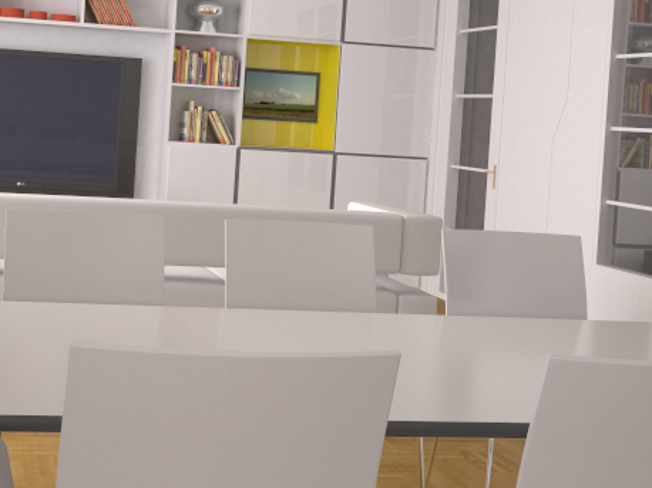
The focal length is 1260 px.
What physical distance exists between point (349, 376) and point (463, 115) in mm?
7844

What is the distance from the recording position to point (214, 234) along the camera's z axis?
536 centimetres

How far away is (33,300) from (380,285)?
256 cm

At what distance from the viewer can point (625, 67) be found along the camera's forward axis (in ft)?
23.4

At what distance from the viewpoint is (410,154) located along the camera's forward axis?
9650mm

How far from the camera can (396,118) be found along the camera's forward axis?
9.59 metres

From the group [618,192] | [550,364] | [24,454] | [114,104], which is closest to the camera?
[550,364]

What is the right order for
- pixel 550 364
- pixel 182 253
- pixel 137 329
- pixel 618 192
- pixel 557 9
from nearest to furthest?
pixel 550 364 < pixel 137 329 < pixel 182 253 < pixel 618 192 < pixel 557 9

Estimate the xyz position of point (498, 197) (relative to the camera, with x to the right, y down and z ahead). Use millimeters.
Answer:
(1134, -318, 8528)

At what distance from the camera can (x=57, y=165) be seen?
909 centimetres

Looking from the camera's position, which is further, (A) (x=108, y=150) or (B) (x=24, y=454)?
(A) (x=108, y=150)

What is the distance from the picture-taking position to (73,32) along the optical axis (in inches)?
358

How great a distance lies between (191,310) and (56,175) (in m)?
6.00

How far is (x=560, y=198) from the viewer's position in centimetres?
773

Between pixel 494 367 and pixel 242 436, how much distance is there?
1.21m

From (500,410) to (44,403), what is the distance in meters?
0.86

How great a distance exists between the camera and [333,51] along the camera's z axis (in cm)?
955

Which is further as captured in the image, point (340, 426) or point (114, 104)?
point (114, 104)

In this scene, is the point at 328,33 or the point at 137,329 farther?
the point at 328,33

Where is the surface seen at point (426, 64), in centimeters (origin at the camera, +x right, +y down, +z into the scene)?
(76, -136, 961)

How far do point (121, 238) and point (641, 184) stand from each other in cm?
397

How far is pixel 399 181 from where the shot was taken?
380 inches

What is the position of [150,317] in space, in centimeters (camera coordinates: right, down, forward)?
(-44, 19, 318)
